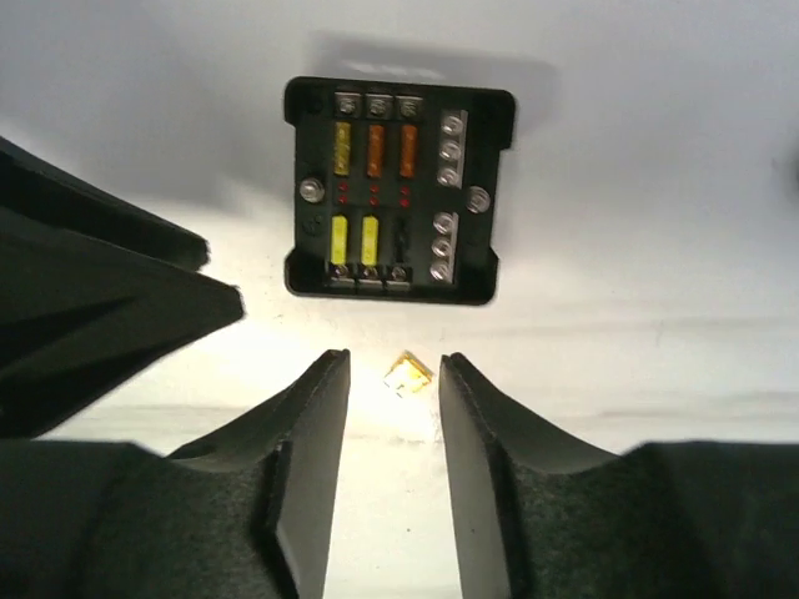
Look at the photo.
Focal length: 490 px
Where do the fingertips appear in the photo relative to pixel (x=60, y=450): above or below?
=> above
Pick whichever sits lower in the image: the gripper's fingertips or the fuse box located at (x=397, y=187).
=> the gripper's fingertips
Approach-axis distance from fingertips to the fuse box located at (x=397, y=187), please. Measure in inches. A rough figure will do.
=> 3in
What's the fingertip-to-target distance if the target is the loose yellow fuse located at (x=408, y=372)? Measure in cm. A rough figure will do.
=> 10cm
